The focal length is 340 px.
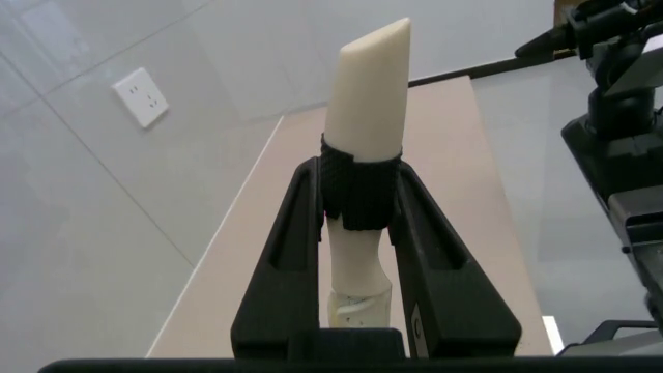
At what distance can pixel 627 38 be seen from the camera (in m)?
0.488

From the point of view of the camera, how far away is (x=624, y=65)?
1.635 ft

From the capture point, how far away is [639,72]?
1.639ft

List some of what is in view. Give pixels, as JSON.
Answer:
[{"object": "handle", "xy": [367, 98]}]
